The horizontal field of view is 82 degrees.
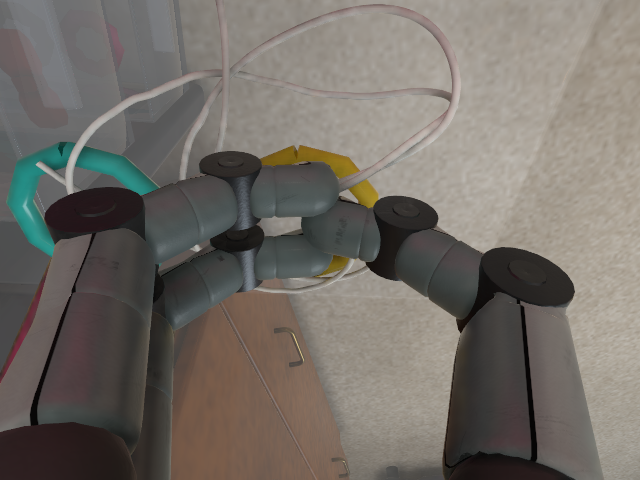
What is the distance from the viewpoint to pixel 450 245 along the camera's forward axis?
92mm

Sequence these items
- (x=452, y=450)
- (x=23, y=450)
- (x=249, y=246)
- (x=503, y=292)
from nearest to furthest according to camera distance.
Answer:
(x=23, y=450) → (x=452, y=450) → (x=503, y=292) → (x=249, y=246)

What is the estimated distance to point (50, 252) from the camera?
160 mm

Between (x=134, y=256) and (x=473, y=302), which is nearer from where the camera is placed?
(x=134, y=256)

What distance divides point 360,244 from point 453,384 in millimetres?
45

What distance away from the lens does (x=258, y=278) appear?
0.367 feet

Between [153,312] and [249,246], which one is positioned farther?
[249,246]

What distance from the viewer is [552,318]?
7.2 cm

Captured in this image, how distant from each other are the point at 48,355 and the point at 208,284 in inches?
2.05

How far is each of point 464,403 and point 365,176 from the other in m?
0.07

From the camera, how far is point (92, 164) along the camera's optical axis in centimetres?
13.6

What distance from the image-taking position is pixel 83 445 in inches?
1.54

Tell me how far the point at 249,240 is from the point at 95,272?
0.05 metres

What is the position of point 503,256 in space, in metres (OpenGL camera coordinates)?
(0.044, -0.004, -0.088)

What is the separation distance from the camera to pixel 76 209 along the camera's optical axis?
71 millimetres

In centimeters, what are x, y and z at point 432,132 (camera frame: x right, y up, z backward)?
(3.3, 3.2, -10.8)

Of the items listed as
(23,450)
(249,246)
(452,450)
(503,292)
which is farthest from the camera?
(249,246)

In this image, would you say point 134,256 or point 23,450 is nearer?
point 23,450

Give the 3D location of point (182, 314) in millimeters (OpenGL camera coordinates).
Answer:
(-35, -19, -93)

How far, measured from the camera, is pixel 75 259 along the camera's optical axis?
0.06m

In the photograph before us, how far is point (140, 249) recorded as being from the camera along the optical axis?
0.228 feet

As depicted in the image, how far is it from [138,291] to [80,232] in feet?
0.06
